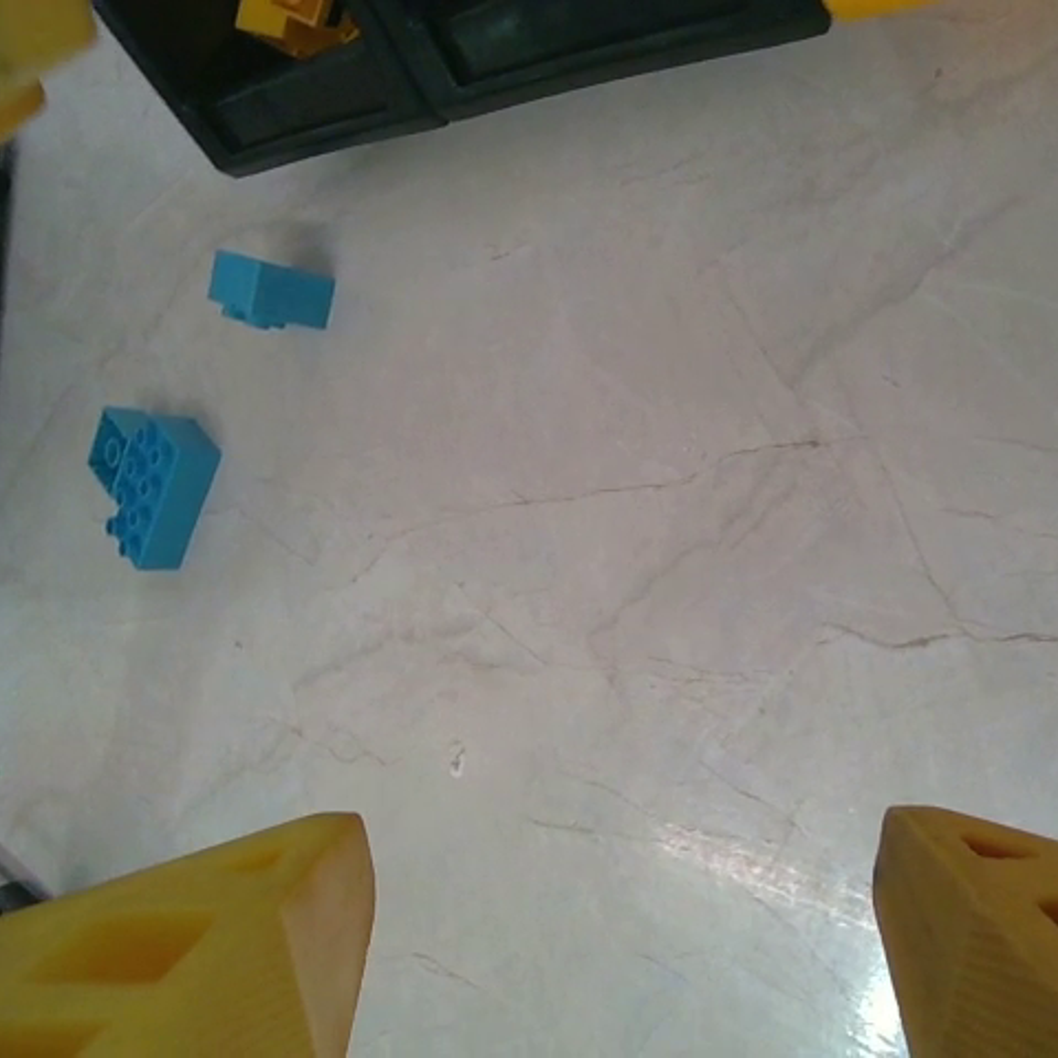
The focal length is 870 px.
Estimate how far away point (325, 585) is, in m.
0.333
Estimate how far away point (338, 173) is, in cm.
33.1
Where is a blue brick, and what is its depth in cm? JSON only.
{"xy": [267, 296], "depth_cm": 31.2}
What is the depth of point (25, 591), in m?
0.505
